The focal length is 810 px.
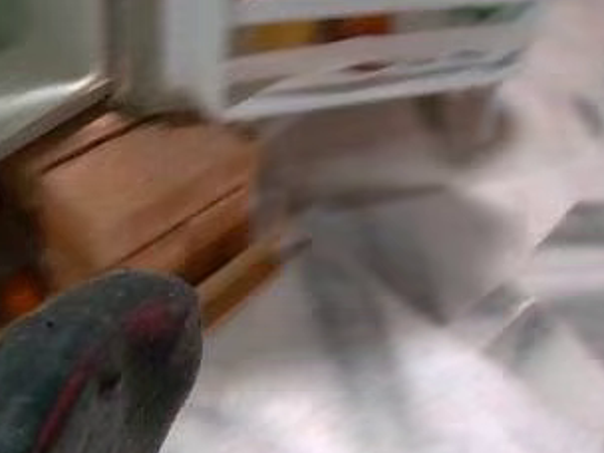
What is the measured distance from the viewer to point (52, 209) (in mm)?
803

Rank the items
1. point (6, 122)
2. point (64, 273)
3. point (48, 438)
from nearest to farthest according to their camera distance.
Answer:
point (48, 438), point (6, 122), point (64, 273)

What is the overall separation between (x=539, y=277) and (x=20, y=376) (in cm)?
103.7

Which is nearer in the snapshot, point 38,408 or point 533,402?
point 38,408

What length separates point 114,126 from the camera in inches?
32.50

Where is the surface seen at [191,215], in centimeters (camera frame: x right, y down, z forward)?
(-11.2, -1.0, 84.2)

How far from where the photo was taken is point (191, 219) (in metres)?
0.847

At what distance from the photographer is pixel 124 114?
0.836m

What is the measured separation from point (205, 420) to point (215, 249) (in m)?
0.188

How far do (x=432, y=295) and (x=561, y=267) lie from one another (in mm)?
203

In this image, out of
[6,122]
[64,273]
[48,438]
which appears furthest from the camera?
[64,273]

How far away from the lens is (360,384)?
90.7 cm

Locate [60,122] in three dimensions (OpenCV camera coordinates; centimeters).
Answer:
(-23.0, -9.9, 79.5)

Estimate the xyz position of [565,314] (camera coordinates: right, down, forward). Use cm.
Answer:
(34.4, 11.6, 101.5)

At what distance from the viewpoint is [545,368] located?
95.8cm

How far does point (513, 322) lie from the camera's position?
39.07 inches

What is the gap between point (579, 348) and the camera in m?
0.985

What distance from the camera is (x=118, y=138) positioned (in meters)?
0.825

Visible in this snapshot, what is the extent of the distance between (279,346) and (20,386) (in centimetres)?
86.2

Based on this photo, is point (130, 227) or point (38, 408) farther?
point (130, 227)

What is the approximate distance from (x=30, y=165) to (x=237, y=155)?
0.201 metres

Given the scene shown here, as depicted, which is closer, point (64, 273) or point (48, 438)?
point (48, 438)

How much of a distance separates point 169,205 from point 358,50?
0.790ft
